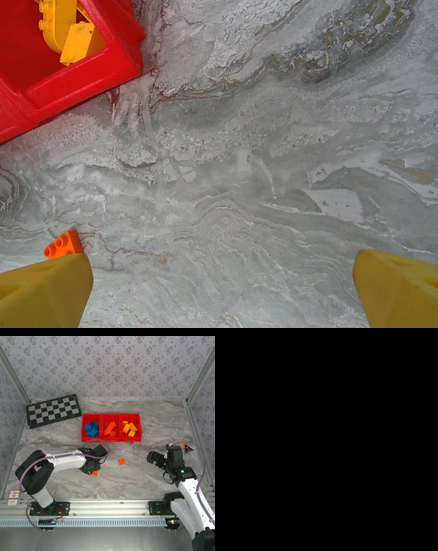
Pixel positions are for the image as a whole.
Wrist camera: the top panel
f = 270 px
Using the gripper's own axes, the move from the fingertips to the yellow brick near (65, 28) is 150 millimeters to the left, 82 millimeters up and 219 millimeters forward.
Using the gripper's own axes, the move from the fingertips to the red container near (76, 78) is 120 millimeters to the left, 43 millimeters up and 161 millimeters forward.
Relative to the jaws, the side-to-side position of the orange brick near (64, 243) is 137 millimeters to the left.
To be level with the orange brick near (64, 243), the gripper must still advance 112 millimeters.
